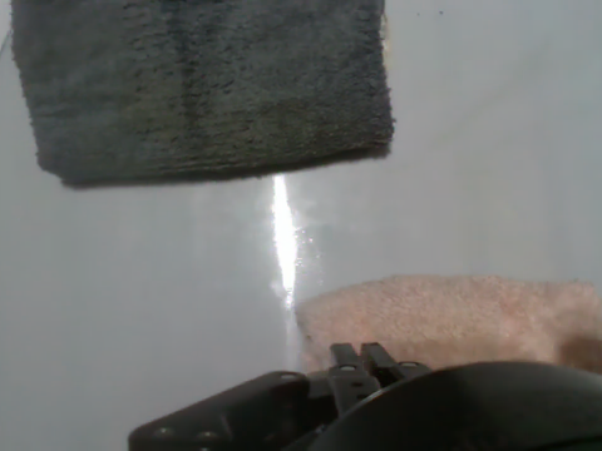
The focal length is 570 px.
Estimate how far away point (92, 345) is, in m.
0.32
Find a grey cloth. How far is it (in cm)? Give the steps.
Location: (197, 89)
Edge pixels: (24, 92), (388, 92)
Size in the image = 388 - 24 = 364 px
Actual size ≈ 18.6 cm
Depth = focal length * actual size / size in the image = 570 * 18.6 / 364 = 29.1 cm
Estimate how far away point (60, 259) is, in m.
0.33
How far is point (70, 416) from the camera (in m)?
0.32
